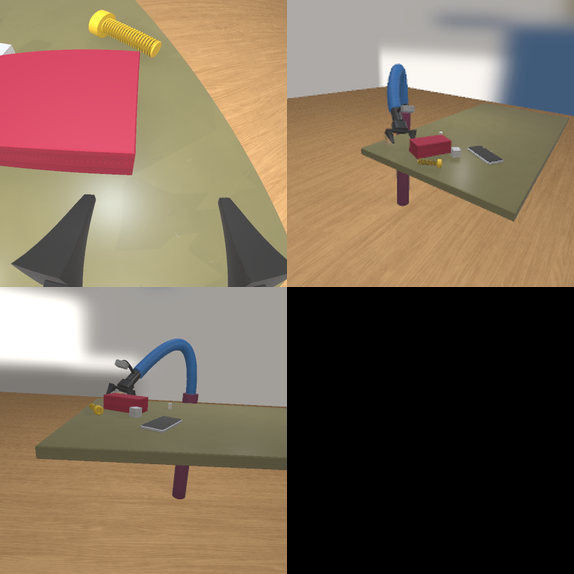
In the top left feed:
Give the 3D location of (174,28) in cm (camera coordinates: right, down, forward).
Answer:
(20.8, -81.9, 123.2)

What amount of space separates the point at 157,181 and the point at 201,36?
4.581 ft

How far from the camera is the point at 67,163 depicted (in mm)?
124

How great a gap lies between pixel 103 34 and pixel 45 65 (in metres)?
0.110

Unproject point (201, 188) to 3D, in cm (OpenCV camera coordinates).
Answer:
(4.7, 3.7, 15.3)

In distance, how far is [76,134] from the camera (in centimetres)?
10.3

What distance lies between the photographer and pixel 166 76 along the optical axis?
191 millimetres

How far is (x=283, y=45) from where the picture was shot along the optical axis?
1391mm

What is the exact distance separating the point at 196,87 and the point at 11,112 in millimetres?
166

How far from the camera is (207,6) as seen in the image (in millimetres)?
1439

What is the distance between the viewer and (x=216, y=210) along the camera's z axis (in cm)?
14.7

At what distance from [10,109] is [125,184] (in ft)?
0.323

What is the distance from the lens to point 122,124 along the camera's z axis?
10.7 cm

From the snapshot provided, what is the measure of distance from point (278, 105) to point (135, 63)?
1.318m

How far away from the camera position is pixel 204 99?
186mm

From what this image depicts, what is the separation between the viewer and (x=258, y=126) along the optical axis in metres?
0.990

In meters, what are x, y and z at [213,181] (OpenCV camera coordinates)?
(0.058, 0.032, 0.156)
